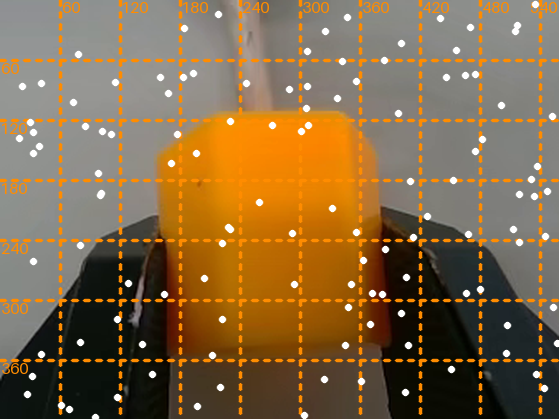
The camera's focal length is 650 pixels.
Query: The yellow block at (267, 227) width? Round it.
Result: ~3 centimeters
